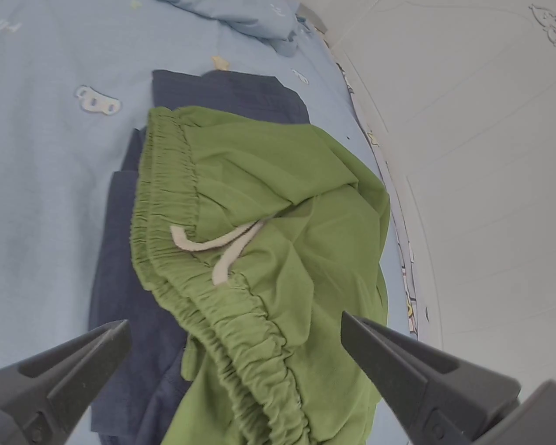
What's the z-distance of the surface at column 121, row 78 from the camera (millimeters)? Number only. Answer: 187
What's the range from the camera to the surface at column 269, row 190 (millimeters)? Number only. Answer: 170
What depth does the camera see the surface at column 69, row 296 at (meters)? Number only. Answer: 0.11
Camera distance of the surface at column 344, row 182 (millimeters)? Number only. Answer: 204
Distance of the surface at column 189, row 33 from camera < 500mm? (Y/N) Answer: Y
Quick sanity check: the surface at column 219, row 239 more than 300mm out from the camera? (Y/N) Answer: N
